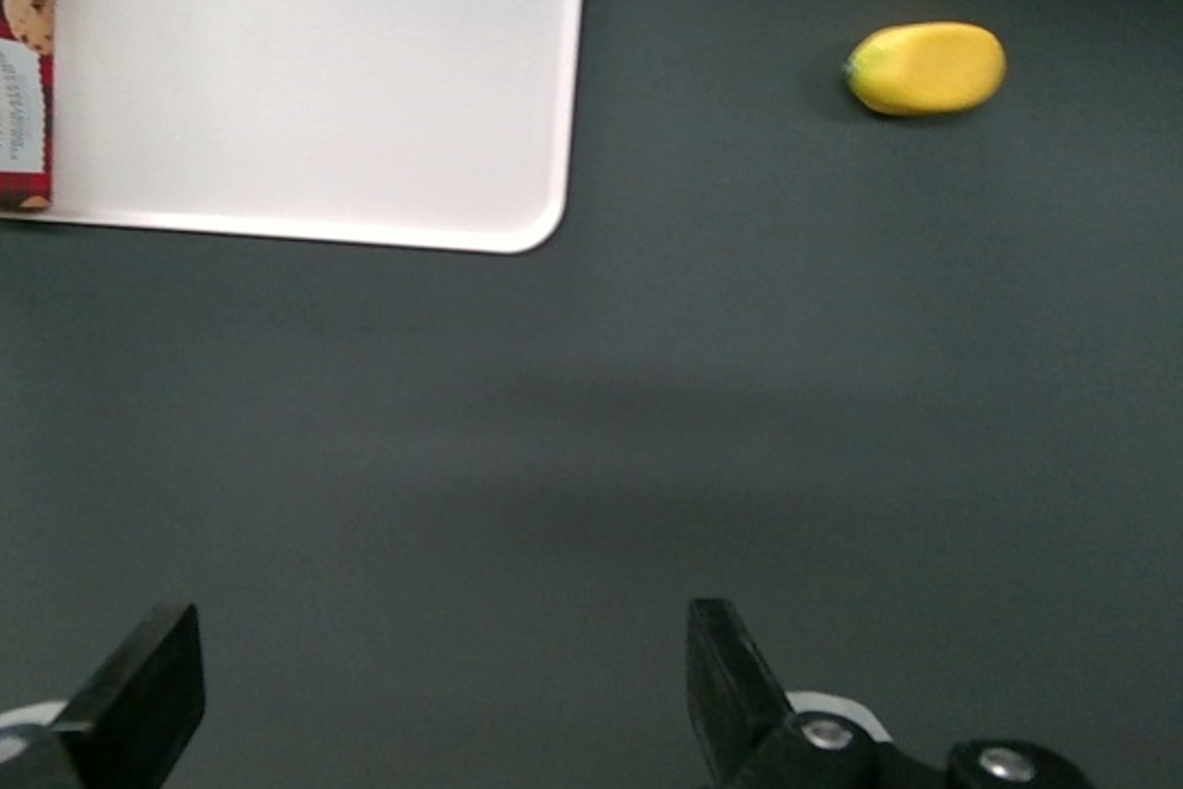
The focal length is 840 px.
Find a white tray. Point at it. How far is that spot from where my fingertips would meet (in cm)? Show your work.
Where the fingertips would meet: at (437, 604), depth ≈ 16.3 cm
White tray: at (322, 26), depth ≈ 49.6 cm
Ahead = object depth − fingertip depth = 49.6 − 16.3 = 33.3 cm
Right of the fingertips ≈ -9.4 cm
Down from the fingertips ≈ -23.7 cm
Distance = √(ahead² + right² + down²) = √(33.3² + (-9.4)² + (-23.7)²) = 41.9 cm
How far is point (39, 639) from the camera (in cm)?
56.5
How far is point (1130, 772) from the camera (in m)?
0.59
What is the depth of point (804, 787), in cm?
9.2
